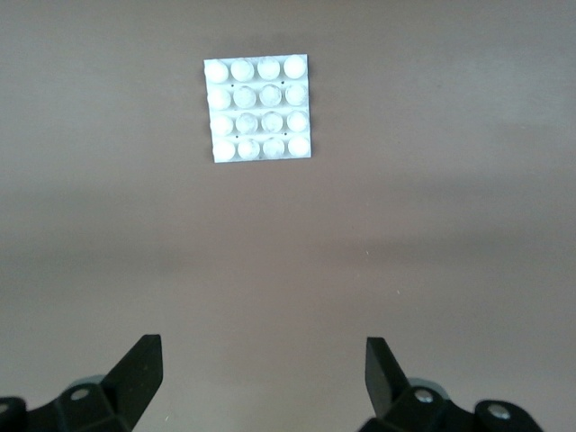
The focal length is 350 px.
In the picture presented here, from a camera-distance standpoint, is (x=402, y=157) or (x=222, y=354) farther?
(x=222, y=354)

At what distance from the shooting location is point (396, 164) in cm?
47.4

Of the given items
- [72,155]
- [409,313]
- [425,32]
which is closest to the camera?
[425,32]

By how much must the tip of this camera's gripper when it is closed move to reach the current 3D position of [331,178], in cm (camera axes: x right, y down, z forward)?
(6.7, -11.3, 31.4)

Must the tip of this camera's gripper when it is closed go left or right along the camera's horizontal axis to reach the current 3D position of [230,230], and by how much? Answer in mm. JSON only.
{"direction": "left", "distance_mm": 73}

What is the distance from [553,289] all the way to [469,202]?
20.1 centimetres

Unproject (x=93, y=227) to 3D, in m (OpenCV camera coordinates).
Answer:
(-0.279, 0.014, 0.489)

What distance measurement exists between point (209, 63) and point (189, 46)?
3.2 cm

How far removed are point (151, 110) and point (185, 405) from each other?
0.464 meters

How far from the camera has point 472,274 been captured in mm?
517

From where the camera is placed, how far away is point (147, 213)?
1.593 feet

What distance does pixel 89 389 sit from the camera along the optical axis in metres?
0.121

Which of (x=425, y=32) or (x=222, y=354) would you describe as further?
(x=222, y=354)

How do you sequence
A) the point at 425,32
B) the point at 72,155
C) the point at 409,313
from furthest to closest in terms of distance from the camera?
the point at 409,313 > the point at 72,155 > the point at 425,32

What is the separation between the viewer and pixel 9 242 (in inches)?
19.39

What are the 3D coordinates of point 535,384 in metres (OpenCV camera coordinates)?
(0.404, 0.276, 0.568)

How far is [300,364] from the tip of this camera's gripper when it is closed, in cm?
42.5

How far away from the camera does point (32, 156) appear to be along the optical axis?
462 millimetres

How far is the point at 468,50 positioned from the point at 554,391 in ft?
1.832

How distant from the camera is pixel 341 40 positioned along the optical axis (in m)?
0.434

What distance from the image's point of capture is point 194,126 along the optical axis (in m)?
0.457

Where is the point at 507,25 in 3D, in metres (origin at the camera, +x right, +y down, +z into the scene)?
(0.271, -0.240, 0.431)

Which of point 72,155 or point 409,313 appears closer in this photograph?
point 72,155

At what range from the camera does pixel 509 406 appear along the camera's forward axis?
100mm

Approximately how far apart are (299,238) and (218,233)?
115 millimetres

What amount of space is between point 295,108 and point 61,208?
0.351m

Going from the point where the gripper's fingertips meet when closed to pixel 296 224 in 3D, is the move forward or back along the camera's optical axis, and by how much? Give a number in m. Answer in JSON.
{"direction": "forward", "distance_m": 0.329}
